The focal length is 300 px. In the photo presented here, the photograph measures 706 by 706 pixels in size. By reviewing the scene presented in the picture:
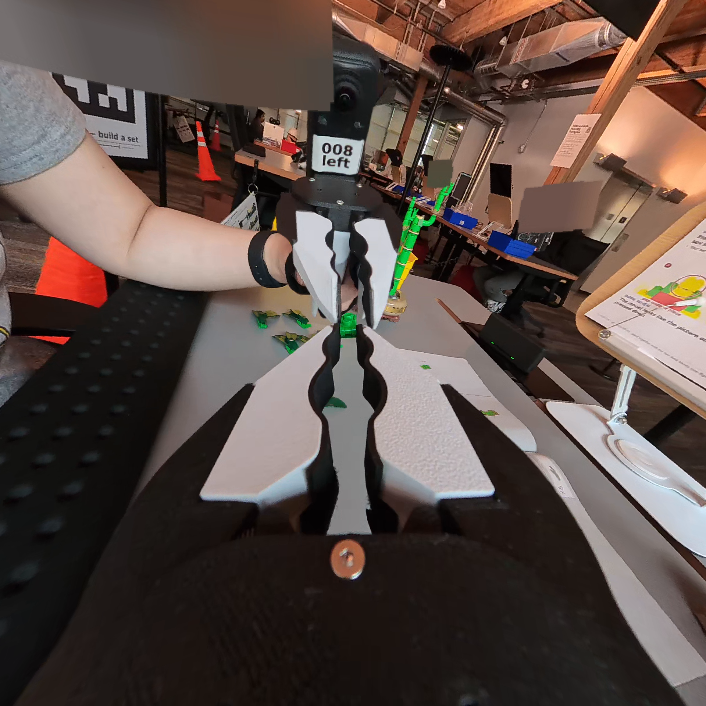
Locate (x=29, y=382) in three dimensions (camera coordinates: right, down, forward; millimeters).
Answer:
(-246, 22, 225)

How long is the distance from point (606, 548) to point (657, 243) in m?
0.40

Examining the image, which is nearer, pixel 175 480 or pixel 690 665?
pixel 175 480

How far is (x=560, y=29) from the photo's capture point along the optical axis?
3472 millimetres

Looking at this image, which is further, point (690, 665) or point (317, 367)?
point (690, 665)

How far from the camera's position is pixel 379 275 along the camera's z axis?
7.12 inches

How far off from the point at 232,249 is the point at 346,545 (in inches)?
14.48

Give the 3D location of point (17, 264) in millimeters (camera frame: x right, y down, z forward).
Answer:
(-1726, -456, 1526)

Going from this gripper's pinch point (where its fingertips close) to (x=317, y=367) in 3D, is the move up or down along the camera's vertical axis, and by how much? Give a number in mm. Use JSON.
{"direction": "down", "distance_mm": 18}

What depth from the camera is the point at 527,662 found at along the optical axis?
4.0 centimetres

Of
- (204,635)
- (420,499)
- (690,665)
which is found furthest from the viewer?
(690,665)

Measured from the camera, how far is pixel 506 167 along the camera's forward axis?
2156mm

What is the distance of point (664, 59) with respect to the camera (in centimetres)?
344.9

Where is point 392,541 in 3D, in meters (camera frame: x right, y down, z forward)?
(0.007, 0.033, 0.053)

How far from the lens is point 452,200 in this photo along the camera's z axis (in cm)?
405.7

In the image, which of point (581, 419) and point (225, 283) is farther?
point (581, 419)

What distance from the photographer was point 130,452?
0.21 metres

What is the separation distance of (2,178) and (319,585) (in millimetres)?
413

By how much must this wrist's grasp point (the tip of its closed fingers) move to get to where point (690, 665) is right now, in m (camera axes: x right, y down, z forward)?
(0.252, 0.245, 0.067)

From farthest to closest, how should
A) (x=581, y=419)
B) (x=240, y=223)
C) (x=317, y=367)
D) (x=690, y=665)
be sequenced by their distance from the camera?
1. (x=240, y=223)
2. (x=581, y=419)
3. (x=690, y=665)
4. (x=317, y=367)

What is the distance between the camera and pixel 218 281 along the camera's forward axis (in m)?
0.37

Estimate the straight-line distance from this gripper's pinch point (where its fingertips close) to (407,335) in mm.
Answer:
400

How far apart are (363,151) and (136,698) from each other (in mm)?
287

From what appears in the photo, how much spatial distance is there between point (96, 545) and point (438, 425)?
20.1 centimetres

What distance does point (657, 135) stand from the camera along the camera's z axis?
15.964 feet

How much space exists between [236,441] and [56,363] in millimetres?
273

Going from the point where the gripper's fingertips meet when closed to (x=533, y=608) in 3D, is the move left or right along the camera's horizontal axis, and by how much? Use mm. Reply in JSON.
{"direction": "right", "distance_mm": 29}
